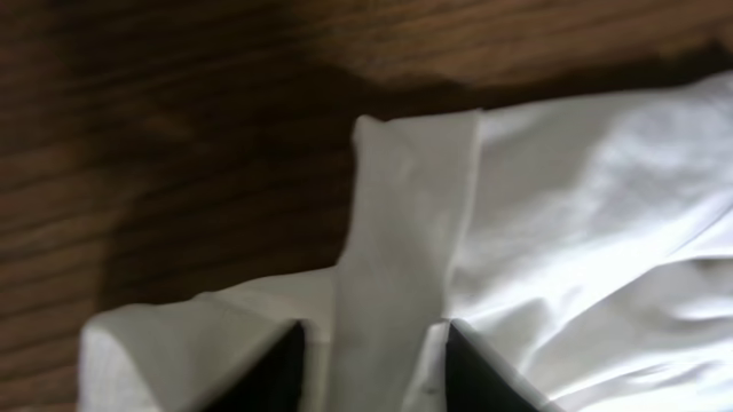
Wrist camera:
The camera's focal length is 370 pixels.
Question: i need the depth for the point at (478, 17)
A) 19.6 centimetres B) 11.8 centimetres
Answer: B) 11.8 centimetres

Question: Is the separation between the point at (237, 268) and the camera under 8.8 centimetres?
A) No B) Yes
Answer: A) No

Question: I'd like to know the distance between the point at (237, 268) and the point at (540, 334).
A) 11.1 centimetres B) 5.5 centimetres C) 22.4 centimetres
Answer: A) 11.1 centimetres

